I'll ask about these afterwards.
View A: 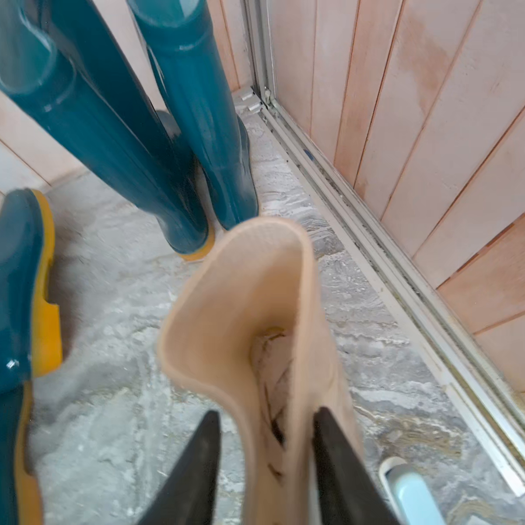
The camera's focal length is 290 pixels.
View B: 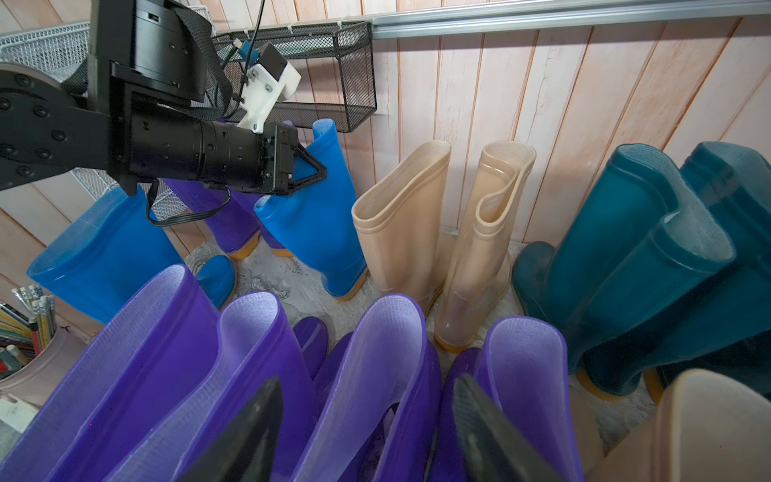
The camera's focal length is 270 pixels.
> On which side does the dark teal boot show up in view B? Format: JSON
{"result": "right"}
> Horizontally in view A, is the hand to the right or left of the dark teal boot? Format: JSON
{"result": "right"}
